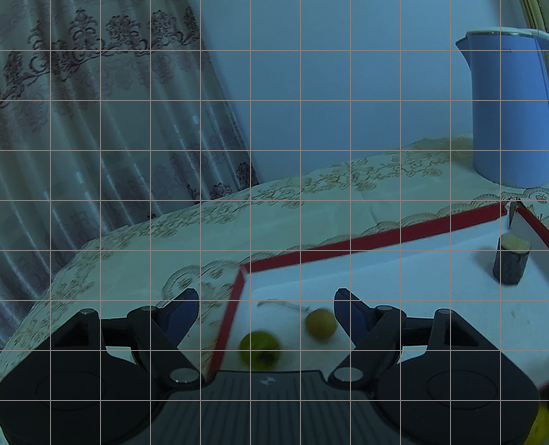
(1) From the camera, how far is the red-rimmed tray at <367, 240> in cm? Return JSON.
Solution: {"estimate_cm": 27}
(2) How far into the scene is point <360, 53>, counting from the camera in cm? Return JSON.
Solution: {"estimate_cm": 86}
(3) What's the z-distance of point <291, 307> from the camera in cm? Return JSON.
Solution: {"estimate_cm": 26}
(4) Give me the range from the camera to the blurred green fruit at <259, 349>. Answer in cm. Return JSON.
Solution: {"estimate_cm": 19}
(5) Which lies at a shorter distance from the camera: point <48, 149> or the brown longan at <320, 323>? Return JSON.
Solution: {"estimate": "brown longan at <320, 323>"}
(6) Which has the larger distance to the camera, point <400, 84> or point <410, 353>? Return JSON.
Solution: {"estimate": "point <400, 84>"}
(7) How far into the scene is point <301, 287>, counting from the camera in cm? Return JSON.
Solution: {"estimate_cm": 28}
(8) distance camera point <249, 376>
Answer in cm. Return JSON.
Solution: {"estimate_cm": 6}
